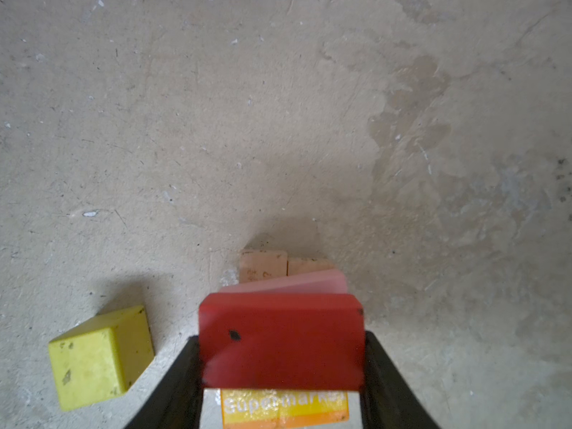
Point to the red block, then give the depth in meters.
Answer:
[281, 334], 0.086 meters

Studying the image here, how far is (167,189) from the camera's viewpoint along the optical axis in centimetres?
13.4

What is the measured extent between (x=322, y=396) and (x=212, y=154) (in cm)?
12.5

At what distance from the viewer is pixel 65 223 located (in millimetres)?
130

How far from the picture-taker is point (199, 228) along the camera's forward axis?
13.5cm

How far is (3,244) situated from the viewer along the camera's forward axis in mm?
127

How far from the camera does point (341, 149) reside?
14.2cm

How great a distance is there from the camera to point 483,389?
0.485ft

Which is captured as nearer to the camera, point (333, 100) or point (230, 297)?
point (230, 297)

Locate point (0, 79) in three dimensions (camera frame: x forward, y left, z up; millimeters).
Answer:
(127, 160, 71)

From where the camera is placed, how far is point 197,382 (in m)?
0.085

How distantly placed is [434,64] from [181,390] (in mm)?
195

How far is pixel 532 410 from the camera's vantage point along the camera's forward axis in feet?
0.493

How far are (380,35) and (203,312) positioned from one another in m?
0.167

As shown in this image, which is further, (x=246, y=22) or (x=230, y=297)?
(x=246, y=22)

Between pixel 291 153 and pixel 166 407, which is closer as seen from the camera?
pixel 166 407

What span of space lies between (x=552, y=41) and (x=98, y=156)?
27.5 cm

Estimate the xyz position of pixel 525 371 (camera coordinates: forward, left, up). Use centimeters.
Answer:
(15.0, -14.1, -8.7)

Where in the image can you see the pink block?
(303,284)
